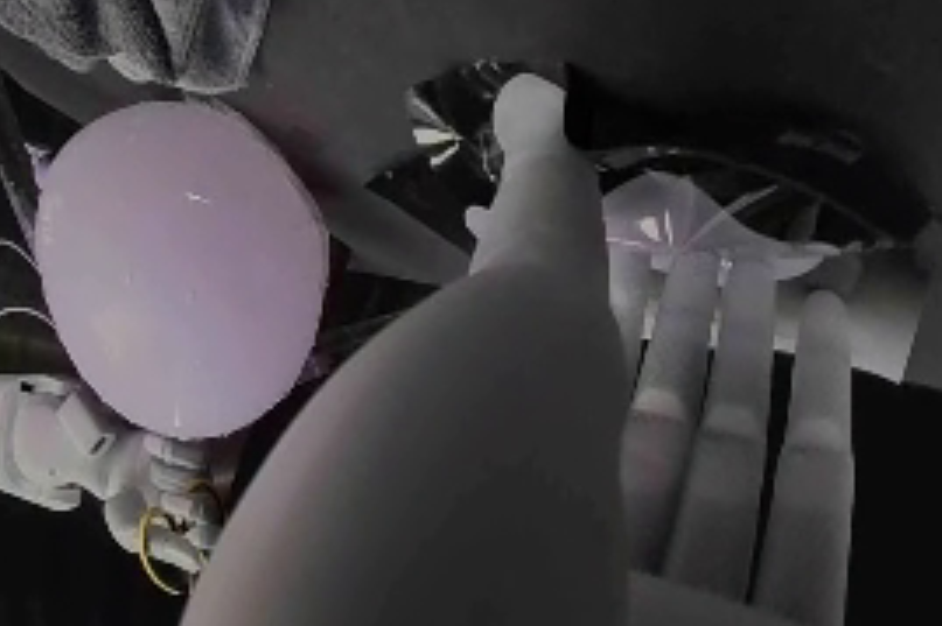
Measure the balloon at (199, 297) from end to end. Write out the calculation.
Real size ≈ 16.2 cm
Endpoints: (109, 115), (259, 416)
Size in the image = √((259 − 109)² + (416 − 115)²) = 336 px
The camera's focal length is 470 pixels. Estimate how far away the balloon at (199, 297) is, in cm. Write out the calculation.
Distance from the camera = focal length × real size ÷ size in the image = 470 × 16.2 ÷ 336 = 22.7 cm
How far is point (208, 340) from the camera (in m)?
0.231
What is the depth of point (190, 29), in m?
0.110
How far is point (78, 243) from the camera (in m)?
0.200
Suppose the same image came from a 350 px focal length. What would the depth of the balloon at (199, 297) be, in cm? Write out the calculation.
Distance from the camera = focal length × real size ÷ size in the image = 350 × 16.2 ÷ 336 = 16.9 cm
